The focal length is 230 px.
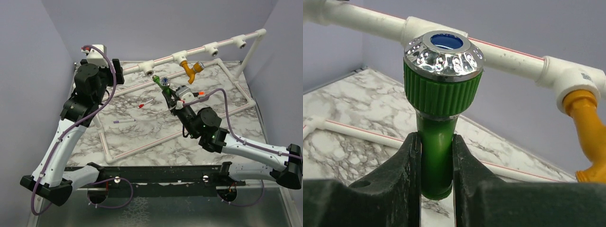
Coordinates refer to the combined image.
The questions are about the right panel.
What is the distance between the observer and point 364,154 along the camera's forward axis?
1.866 feet

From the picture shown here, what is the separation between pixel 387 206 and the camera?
0.066 m

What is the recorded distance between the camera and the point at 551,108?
0.649 m

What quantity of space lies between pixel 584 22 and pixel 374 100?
0.614 m

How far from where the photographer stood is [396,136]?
25.39 inches

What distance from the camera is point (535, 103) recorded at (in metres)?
0.665

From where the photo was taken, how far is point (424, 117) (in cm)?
11.7

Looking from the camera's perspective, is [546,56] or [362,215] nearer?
[362,215]

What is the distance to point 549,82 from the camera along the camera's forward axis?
0.778ft

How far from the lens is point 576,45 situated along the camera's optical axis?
547 mm

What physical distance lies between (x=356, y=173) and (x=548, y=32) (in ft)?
1.849

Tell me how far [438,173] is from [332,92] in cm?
71.4

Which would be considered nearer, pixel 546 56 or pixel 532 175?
pixel 546 56

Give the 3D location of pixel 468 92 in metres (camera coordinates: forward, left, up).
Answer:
(0.109, -0.007, 0.010)

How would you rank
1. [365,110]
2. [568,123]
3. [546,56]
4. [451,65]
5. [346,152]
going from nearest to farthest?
1. [451,65]
2. [546,56]
3. [346,152]
4. [568,123]
5. [365,110]

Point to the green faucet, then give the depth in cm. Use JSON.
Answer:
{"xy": [443, 79], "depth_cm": 9.7}

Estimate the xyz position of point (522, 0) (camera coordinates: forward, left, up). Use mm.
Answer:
(555, -163, 271)

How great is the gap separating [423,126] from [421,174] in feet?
0.089
